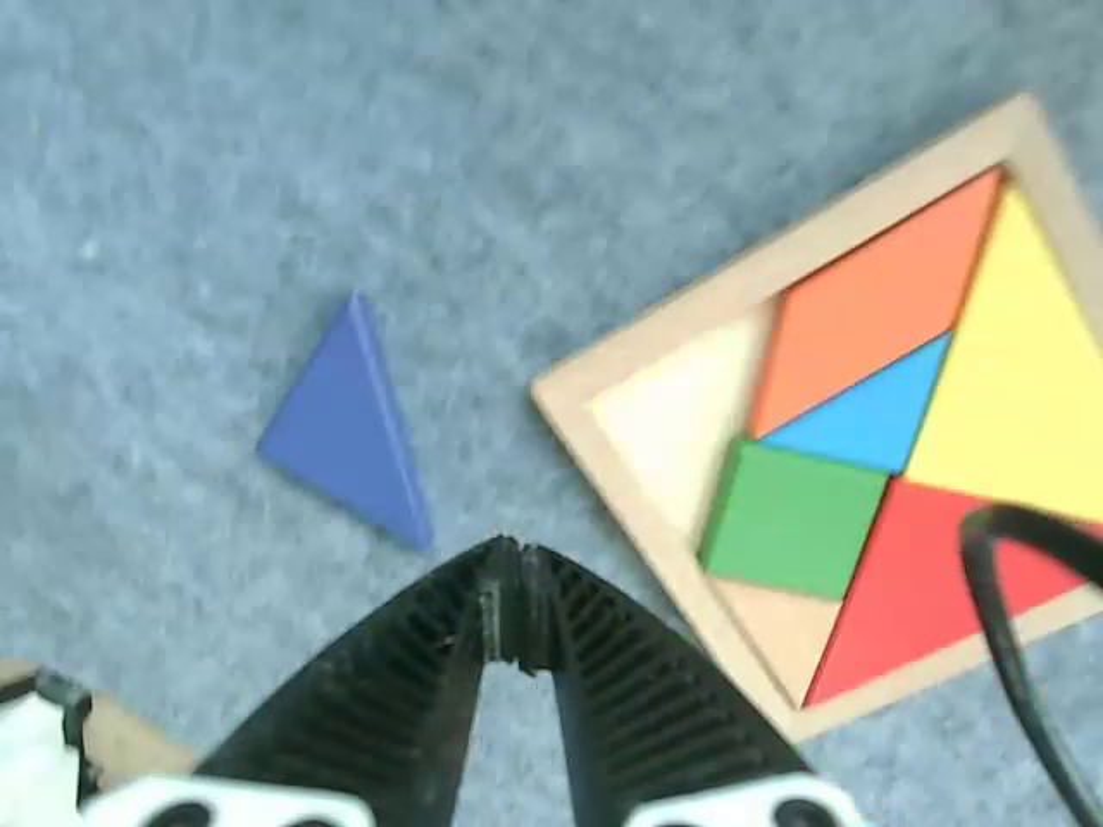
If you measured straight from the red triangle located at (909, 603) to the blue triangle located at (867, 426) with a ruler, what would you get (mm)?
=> 48 mm
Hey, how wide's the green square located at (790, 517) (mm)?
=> 36 mm
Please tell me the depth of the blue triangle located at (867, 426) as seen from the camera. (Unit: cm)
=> 17.4 cm
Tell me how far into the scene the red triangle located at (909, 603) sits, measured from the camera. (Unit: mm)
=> 188 mm
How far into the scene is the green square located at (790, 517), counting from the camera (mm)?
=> 181 mm
